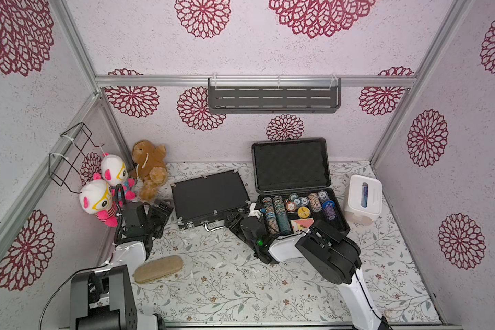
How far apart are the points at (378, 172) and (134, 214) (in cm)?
113.9
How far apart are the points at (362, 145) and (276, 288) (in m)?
0.795
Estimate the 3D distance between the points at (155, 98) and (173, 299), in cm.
75.5
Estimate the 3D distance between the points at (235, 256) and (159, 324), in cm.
34.2
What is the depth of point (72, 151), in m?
0.809
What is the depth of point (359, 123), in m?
1.122
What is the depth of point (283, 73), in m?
0.948
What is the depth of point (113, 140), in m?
1.125
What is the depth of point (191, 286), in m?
0.869
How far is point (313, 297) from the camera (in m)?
0.843
